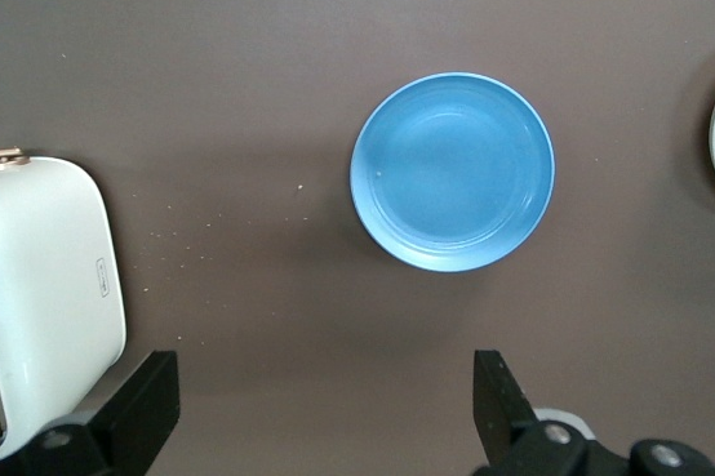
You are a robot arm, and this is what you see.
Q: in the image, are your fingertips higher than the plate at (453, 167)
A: No.
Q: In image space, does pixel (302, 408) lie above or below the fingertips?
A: Pixel (302, 408) appears below the fingertips in the frame.
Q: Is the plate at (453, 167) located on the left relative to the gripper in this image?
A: no
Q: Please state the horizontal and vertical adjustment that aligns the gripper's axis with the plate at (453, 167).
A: It's 4.1 in right and 1.5 in up in the gripper's frame.
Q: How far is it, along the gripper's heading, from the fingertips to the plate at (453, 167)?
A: 13.5 in in the pointing direction.
